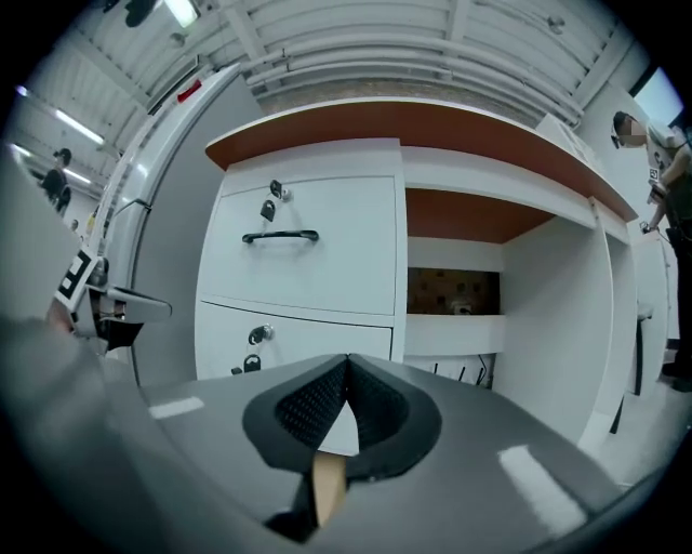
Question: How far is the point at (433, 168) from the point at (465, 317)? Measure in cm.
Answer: The distance is about 53.0 centimeters.

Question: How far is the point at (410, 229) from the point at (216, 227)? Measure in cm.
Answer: The distance is about 52.6 centimeters.

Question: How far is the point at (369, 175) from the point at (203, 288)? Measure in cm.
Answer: The distance is about 30.3 centimeters.

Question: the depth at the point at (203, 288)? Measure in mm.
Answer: It's about 214 millimeters away.

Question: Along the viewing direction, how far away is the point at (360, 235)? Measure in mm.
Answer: It's about 184 millimeters away.

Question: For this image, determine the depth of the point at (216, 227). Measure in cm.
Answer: 22.7 centimeters.

